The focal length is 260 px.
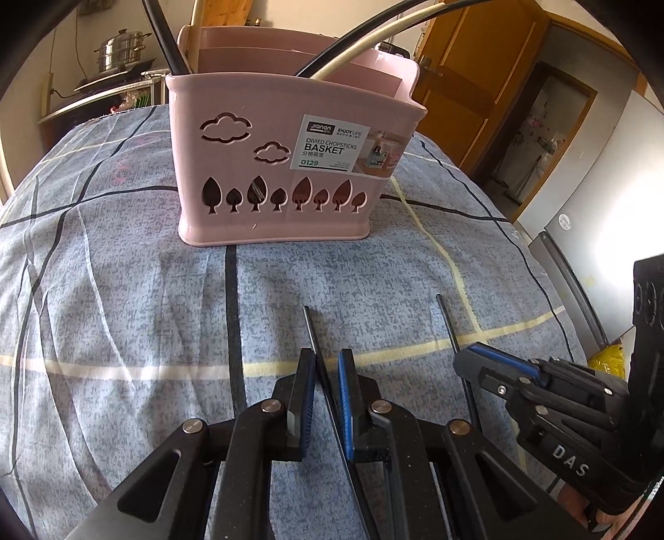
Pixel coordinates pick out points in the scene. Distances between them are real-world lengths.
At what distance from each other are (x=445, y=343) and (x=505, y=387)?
0.055 m

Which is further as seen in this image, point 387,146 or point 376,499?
point 387,146

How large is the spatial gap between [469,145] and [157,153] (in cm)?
177.3

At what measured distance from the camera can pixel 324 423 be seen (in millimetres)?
110

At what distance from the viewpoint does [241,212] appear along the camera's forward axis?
5.83 inches

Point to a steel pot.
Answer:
(120, 50)

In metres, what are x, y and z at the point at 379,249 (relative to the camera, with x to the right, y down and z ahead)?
(0.038, -0.031, 0.187)

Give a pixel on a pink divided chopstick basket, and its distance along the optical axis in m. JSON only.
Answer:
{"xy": [248, 165], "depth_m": 0.123}

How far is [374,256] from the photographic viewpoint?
0.183m

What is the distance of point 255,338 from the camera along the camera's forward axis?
0.410 feet

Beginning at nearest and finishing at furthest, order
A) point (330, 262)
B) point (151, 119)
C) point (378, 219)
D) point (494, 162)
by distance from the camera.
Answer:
point (330, 262), point (378, 219), point (151, 119), point (494, 162)

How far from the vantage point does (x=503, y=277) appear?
21.9 centimetres

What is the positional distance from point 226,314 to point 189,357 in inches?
1.21

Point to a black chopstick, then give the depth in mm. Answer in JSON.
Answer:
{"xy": [309, 324], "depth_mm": 138}

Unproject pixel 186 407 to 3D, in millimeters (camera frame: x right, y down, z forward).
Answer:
(-65, 54, 95)

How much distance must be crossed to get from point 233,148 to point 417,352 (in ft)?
0.508

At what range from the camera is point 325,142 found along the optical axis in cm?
12.2

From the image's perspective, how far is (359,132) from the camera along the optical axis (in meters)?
0.121

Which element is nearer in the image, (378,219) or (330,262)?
(330,262)

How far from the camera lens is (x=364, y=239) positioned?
191mm
